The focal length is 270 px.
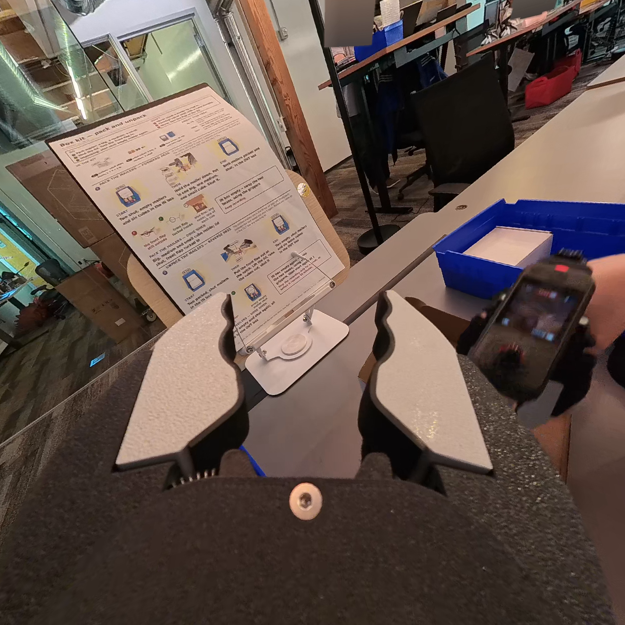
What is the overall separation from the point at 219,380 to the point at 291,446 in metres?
0.42

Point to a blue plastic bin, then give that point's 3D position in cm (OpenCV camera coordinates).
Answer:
(477, 277), at (30.1, -6.3, 50.4)

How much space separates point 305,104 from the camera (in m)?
4.57

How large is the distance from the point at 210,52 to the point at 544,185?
4082mm

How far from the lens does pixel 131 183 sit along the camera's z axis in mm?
401

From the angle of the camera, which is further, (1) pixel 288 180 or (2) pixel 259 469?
(1) pixel 288 180

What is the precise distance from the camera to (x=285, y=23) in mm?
4044

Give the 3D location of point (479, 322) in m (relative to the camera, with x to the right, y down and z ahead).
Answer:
(0.158, 0.010, 0.261)

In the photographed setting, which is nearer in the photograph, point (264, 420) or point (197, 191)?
point (197, 191)

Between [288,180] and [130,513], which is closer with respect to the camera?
[130,513]

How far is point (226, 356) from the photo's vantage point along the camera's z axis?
87 mm

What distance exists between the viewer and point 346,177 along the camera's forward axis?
4.53 meters

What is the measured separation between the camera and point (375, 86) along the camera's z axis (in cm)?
256.4

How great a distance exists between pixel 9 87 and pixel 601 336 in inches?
239.09

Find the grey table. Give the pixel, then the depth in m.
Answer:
(564,154), 0.905 m

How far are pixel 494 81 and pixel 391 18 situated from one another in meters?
1.05

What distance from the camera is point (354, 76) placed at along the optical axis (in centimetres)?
209.4

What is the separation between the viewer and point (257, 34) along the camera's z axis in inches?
91.79

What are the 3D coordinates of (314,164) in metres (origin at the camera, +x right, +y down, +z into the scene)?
(0.018, -1.598, 2.939)

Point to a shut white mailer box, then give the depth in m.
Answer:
(511, 245), 0.534 m
